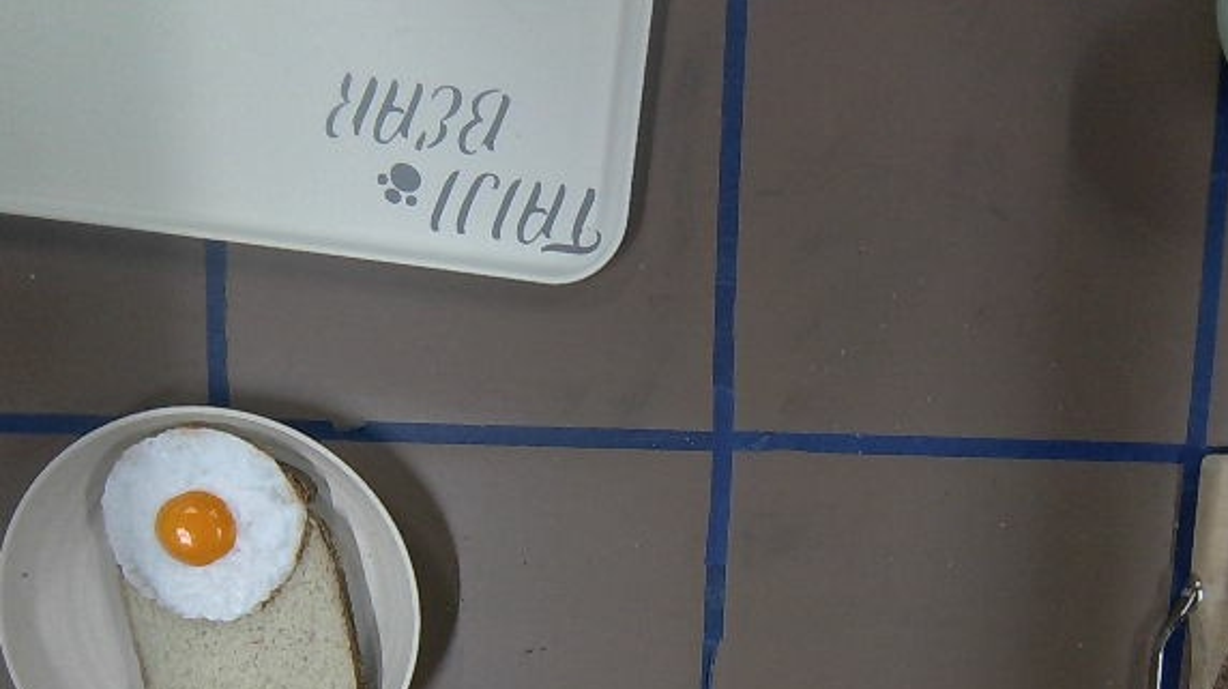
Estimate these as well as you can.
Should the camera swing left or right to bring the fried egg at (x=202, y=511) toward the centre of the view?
left
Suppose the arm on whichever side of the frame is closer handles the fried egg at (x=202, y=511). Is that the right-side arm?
no
